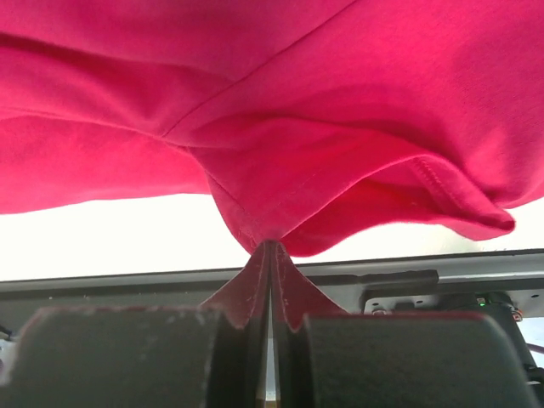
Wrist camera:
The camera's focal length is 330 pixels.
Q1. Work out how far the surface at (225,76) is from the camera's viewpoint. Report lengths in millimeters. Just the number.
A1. 128

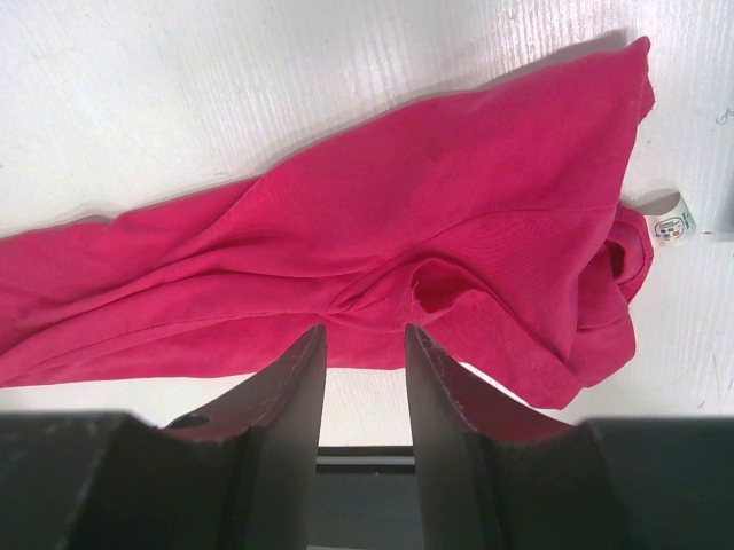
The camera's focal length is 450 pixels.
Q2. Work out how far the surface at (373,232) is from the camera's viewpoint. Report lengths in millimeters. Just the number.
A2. 255

